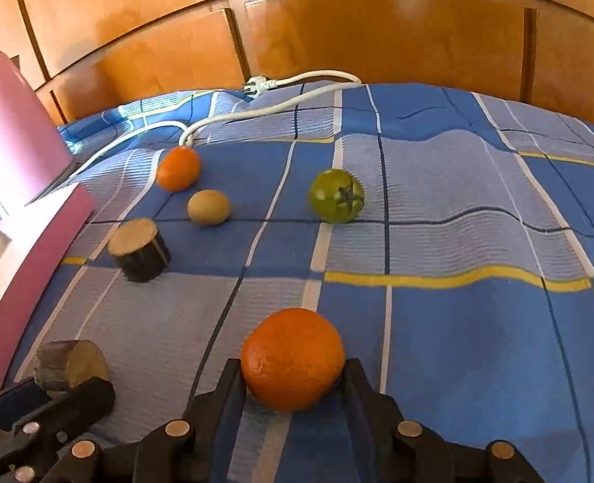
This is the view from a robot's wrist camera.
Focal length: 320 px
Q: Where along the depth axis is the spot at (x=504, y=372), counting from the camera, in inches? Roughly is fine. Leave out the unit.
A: 4
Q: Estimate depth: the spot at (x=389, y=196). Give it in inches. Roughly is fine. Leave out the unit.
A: 8
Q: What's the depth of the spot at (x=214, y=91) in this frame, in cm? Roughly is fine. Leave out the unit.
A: 40
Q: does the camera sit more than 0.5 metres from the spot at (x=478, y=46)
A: no
